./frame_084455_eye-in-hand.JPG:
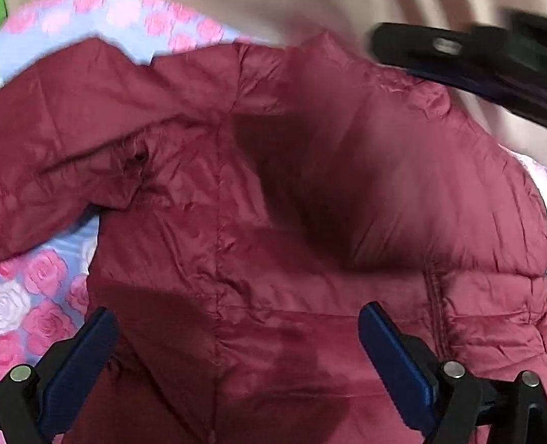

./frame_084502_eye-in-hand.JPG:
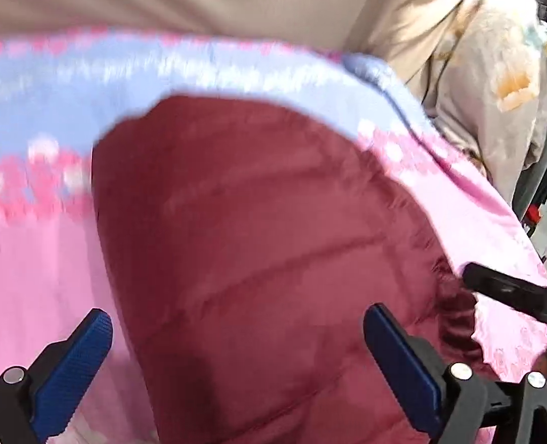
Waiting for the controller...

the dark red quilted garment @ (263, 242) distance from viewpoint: 16.7 cm
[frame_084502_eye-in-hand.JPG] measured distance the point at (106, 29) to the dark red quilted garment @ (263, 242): 51.1 cm
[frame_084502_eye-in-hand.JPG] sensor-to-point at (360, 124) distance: 51.4 cm
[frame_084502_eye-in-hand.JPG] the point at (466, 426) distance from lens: 4.7 cm
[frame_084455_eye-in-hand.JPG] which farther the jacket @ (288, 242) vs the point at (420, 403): the jacket @ (288, 242)
